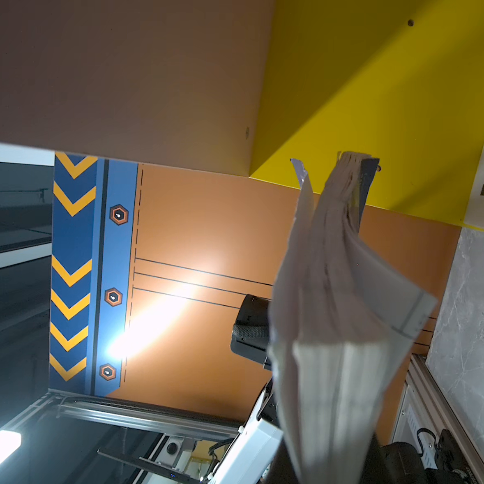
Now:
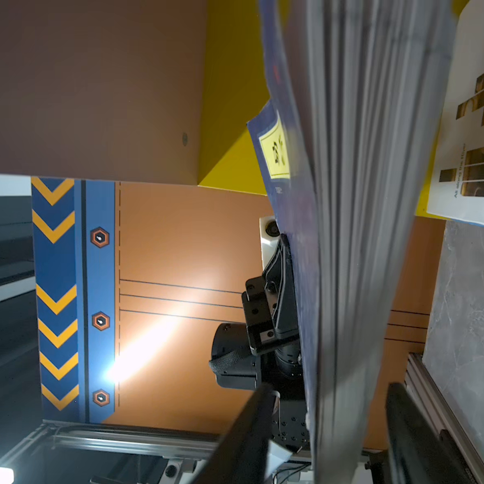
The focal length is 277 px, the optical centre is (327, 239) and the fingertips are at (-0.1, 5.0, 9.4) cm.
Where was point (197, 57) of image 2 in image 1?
[262, 56]
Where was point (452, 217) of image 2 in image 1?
out of view
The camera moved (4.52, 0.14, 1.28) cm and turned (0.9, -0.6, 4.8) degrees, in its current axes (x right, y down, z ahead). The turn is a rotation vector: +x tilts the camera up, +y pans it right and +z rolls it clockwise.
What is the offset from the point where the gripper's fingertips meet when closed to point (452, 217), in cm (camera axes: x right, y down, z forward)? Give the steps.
Match in image 1: out of view, so can't triangulate
Depth ≈ 23.0 cm
Right of the camera ≈ 10.4 cm
Down from the camera ≈ -1.6 cm
Offset = (right, down, depth) - fingertips = (10.4, -1.6, 23.0) - (-0.1, 5.0, 9.4) = (10.5, -6.6, 13.6) cm
Would the fingertips close on that exact spot? no
